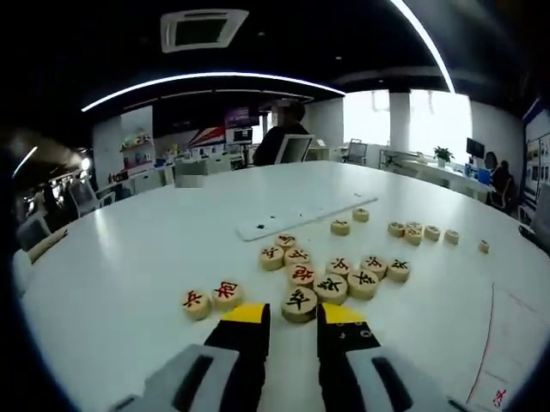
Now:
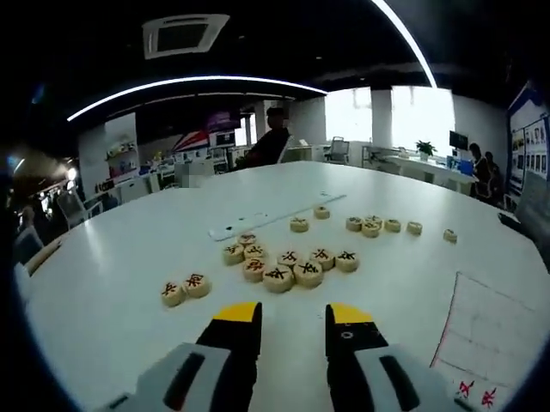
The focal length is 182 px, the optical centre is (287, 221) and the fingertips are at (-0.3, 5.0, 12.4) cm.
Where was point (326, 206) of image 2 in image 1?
[364, 208]
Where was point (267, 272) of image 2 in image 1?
[318, 282]
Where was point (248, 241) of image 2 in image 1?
[288, 244]
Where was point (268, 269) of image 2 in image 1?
[318, 279]
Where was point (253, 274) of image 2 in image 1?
[300, 284]
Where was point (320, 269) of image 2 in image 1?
[376, 279]
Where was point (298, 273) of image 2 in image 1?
[353, 284]
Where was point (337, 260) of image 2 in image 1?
[389, 269]
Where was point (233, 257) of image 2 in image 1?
[272, 262]
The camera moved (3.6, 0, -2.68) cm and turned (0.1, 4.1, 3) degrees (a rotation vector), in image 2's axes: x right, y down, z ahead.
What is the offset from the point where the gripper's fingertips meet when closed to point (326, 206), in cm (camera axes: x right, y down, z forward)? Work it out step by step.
In image 1: (364, 208)
Lens distortion: too large to triangulate
Estimated depth ~ 34.3 cm
Right of the camera ~ 7.6 cm
Down from the camera ~ -3.0 cm
Offset = (right, down, depth) - fingertips = (7.6, -3.0, 34.3) - (-0.3, 5.0, 12.4) = (7.9, -8.0, 21.9) cm
If I closed now, would that point be between the fingertips? no
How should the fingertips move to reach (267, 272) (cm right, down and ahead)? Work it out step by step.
In image 1: (318, 282)
Lens distortion: small
Without the rotation = (318, 282) rotated by (-0.1, -4.1, -3) degrees = (308, 280)
Shift in x = 308 - 267 = 41 px
Pixels from centre = 308 - 287 = 21 px
Depth = (focal length * move right - pixels from centre * move ahead) / shift = (182 * 3.6 - 21 * (-2.68)) / 41 = (655.2 - (-56.28)) / 41 = 711.48 / 41 = 17.4 cm
Right of the camera = (x - centre x) * depth / focal length = (267 - 287) * 17.4 / 182 = -1.9 cm
Down from the camera = (y - centre y) * depth / focal length = (272 - 221) * 17.4 / 182 = 4.9 cm
Offset = (right, down, depth) - fingertips = (-1.9, 4.9, 17.4) - (-0.3, 5.0, 12.4) = (-1.6, -0.1, 5.0) cm
If I closed now, would that point be between the fingertips? no
